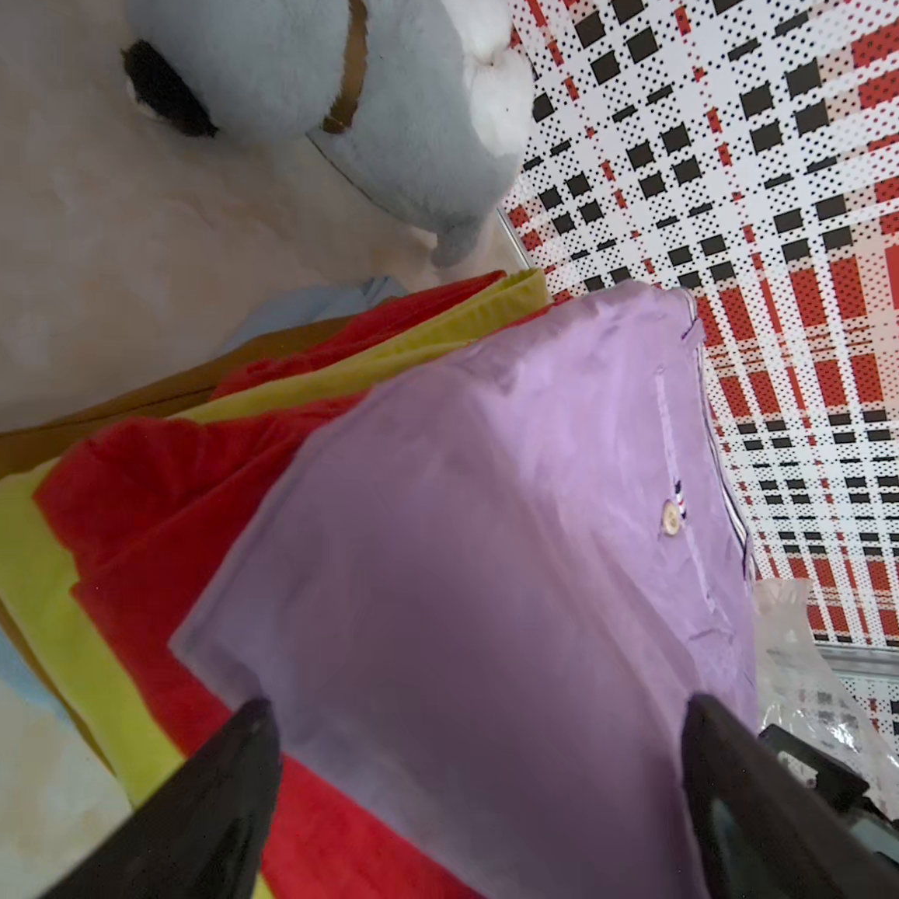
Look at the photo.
Prompt: sideways + vertical offset from gripper axis to the grey-white plush toy @ (369, 58)
[A] left by 61 mm and up by 128 mm [B] right by 61 mm and up by 128 mm [C] right by 61 mm and down by 128 mm [D] left by 61 mm and down by 128 mm
Response: A

Prompt: distance from camera to the grey-white plush toy @ (369, 58)?
[A] 156 mm [B] 295 mm [C] 82 mm
Response: B

